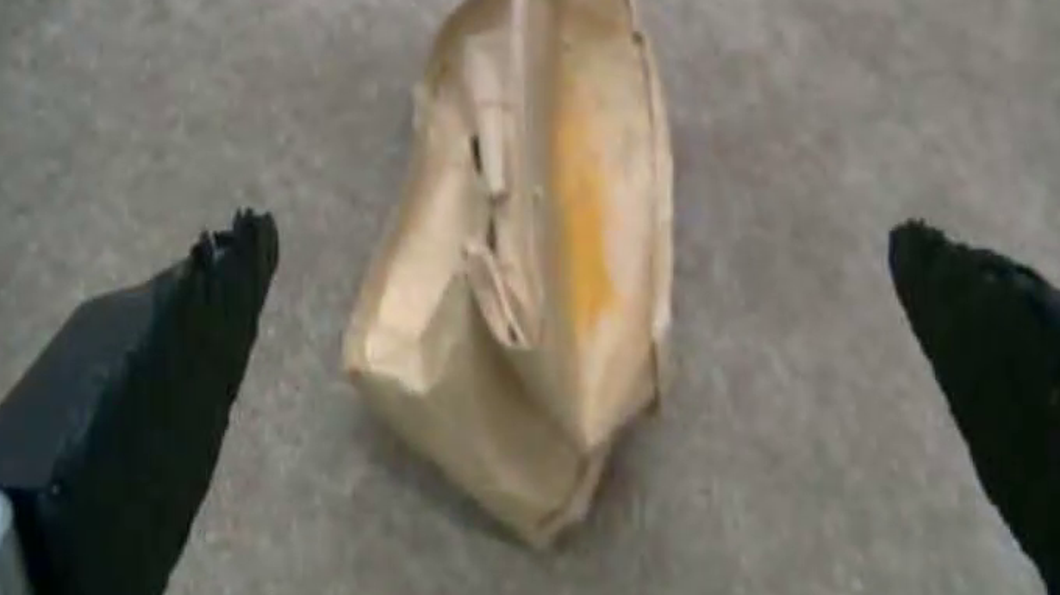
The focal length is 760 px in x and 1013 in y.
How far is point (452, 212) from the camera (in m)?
0.254
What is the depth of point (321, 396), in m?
0.257
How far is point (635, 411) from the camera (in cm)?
21.9
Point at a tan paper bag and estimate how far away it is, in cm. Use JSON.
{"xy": [533, 226], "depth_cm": 23.0}
